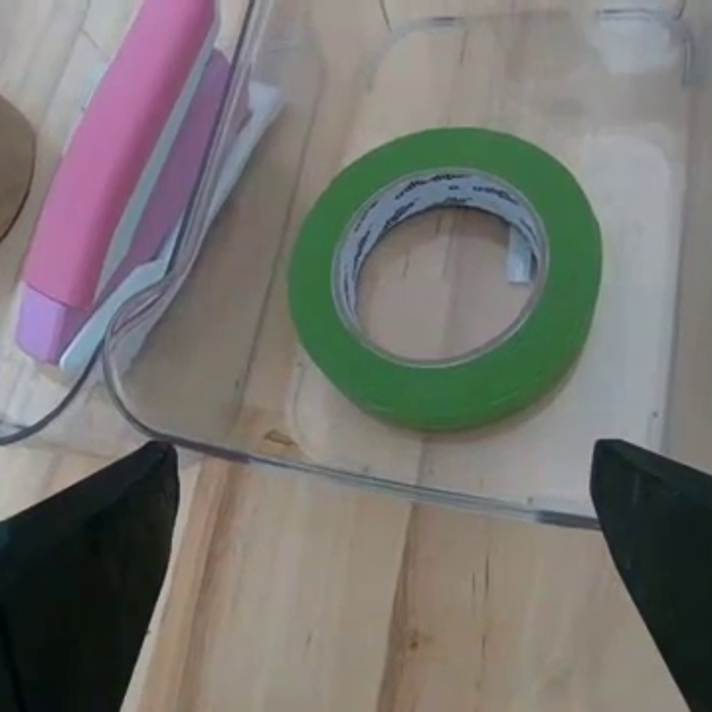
Input: Which way, and how far, should the hand shift sideways to be centered on the green tape roll at (447, 273)?
Output: right: 1.4 inches
Input: Determine the axial distance between the fingertips and the green tape roll at (447, 273).
Output: approx. 6.4 inches
